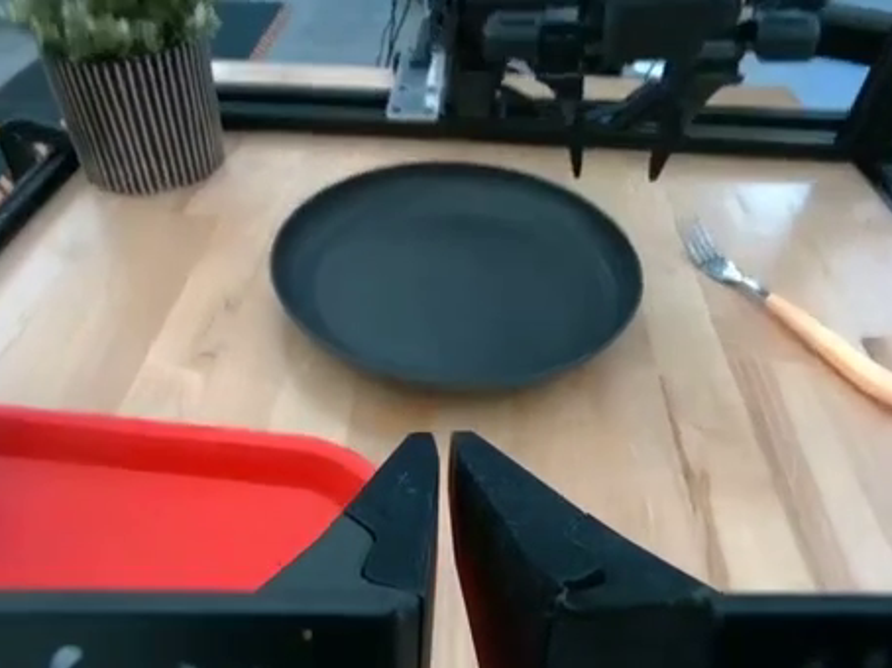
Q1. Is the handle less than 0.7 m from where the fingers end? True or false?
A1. true

